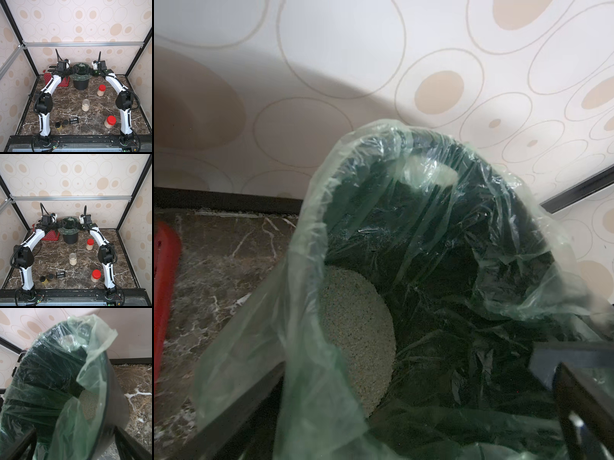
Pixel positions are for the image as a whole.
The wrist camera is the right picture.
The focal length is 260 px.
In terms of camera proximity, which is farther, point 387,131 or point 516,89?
point 516,89

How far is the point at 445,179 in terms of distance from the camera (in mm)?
210

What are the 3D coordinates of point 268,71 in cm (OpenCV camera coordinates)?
(-9.6, -12.7, 23.8)

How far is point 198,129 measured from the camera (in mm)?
279

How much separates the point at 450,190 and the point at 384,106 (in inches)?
5.37

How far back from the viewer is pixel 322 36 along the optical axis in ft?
0.716

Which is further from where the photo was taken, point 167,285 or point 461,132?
point 461,132

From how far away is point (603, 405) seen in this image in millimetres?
61

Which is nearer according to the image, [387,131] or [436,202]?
[387,131]

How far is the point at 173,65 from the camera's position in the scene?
0.731ft

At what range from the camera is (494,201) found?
20.7 cm

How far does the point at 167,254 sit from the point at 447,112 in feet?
1.045

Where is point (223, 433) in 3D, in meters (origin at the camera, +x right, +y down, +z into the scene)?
(-0.039, 0.047, 0.071)

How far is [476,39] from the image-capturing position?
23.6 centimetres

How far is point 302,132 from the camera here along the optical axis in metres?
0.306

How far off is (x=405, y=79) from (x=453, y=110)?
3.18 inches

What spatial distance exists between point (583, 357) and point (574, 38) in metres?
0.301

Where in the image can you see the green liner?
(314, 223)
